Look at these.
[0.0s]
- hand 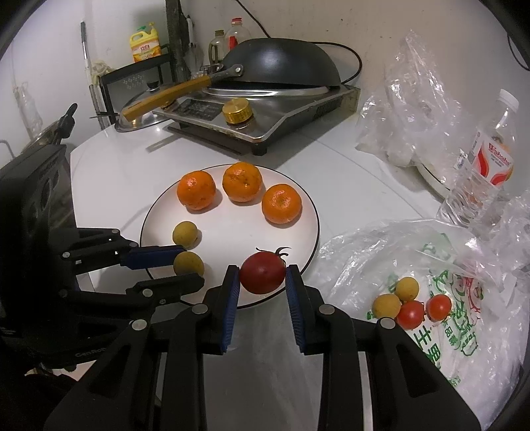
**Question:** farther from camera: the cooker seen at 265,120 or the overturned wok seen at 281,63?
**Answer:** the overturned wok

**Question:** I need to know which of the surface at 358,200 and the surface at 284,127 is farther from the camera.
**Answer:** the surface at 284,127

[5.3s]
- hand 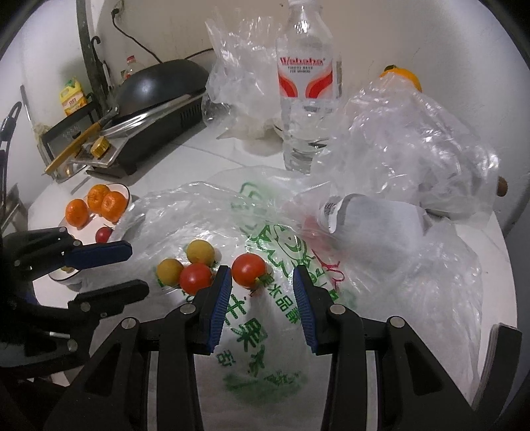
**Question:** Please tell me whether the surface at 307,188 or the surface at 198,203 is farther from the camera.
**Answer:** the surface at 198,203

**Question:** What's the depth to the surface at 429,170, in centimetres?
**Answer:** 9.7 centimetres

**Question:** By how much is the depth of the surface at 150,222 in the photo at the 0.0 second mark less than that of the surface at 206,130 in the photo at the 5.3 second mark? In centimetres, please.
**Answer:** 23.1 centimetres

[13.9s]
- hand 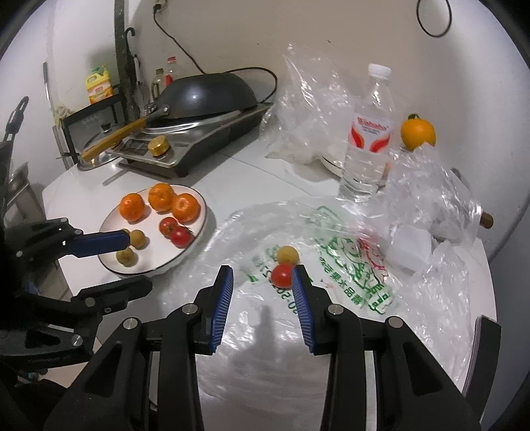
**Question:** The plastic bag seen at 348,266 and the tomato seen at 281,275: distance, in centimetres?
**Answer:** 8.7 centimetres

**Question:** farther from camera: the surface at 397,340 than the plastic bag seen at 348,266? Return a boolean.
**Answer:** false

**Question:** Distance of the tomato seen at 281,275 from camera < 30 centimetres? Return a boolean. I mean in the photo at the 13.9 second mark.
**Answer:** true

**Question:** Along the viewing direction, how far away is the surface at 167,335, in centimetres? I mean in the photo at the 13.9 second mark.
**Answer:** 5.9 centimetres

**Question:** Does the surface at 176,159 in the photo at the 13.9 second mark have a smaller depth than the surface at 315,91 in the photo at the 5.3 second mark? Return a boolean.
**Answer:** false

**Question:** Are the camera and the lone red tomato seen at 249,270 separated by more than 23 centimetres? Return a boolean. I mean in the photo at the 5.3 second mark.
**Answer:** false

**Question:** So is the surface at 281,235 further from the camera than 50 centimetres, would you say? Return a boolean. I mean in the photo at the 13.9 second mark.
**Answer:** false

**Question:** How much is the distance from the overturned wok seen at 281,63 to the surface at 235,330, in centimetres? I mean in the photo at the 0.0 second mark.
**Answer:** 43.0 centimetres

